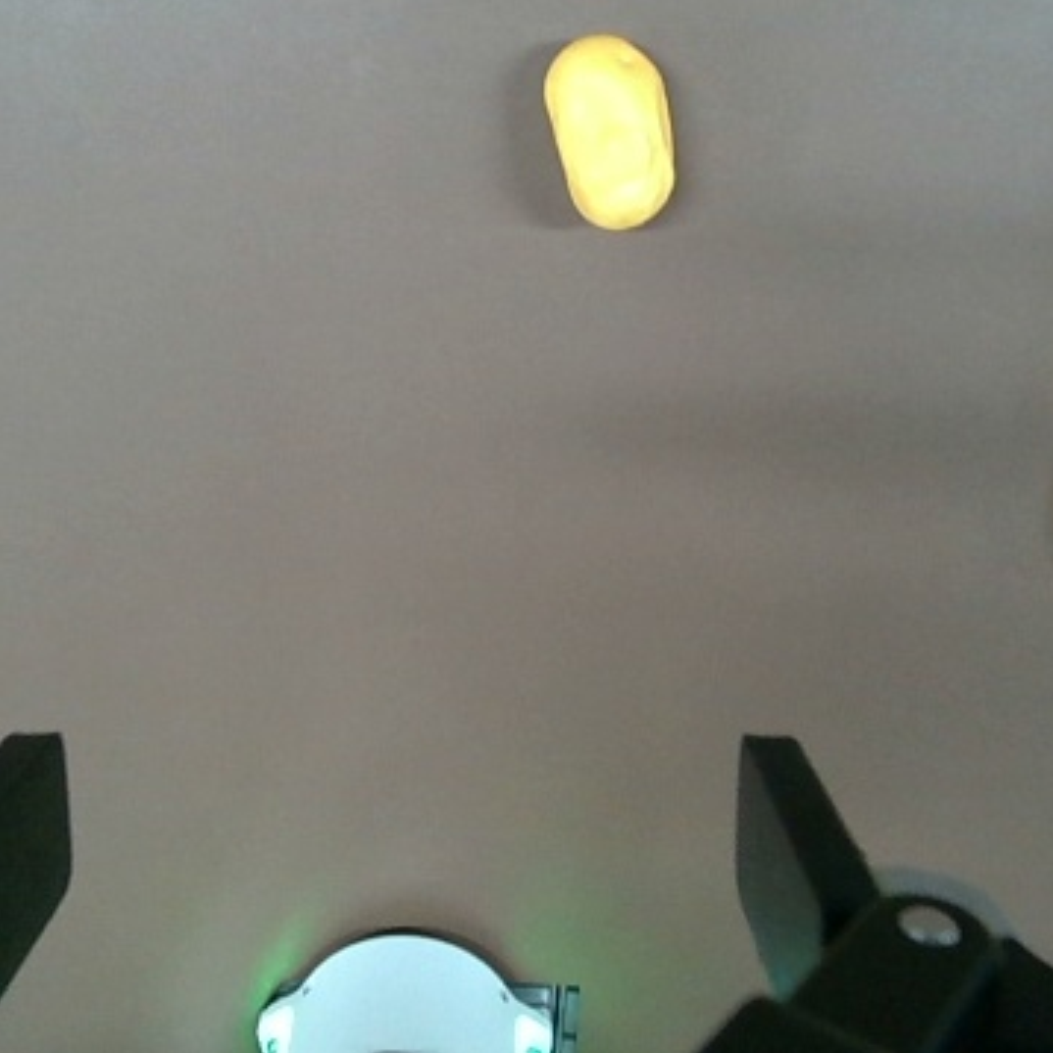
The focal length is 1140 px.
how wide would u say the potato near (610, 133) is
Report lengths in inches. 2 inches
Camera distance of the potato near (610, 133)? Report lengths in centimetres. It's 54 centimetres away.
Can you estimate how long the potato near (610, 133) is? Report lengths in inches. That's around 4 inches.
